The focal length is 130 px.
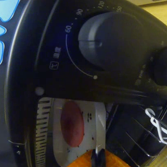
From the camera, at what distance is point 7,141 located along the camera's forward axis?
1.933 ft

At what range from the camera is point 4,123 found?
1.890ft

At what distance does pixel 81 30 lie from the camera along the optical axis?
7.0cm

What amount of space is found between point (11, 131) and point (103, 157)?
89mm

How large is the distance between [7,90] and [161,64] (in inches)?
4.28

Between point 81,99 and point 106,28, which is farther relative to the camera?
point 81,99

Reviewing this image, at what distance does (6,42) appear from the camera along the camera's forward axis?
499mm

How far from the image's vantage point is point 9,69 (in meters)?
0.067

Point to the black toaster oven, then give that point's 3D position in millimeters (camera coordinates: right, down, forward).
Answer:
[66, 29], at (-10, -35, 69)

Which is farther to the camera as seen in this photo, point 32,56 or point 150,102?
point 150,102

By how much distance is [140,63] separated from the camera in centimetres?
8.8

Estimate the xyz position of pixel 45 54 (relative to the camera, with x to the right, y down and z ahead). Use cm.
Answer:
(-2.1, -1.9, 7.0)

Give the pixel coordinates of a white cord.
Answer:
(162, 133)

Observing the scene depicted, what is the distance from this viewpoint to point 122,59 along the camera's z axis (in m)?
0.076

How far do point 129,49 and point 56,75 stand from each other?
0.047 m

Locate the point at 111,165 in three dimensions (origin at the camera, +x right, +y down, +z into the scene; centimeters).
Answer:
(2.3, 8.3, 9.6)

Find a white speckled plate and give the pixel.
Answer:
[66, 151]

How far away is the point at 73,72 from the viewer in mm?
79

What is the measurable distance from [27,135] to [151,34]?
12.7cm

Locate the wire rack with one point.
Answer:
(131, 135)

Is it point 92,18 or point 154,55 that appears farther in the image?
point 154,55
